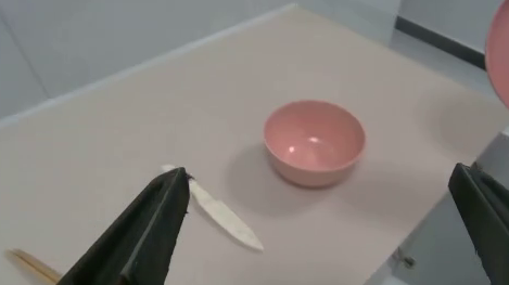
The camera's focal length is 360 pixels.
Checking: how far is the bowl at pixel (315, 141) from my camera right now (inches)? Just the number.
22.5
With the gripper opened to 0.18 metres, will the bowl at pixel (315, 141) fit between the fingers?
yep
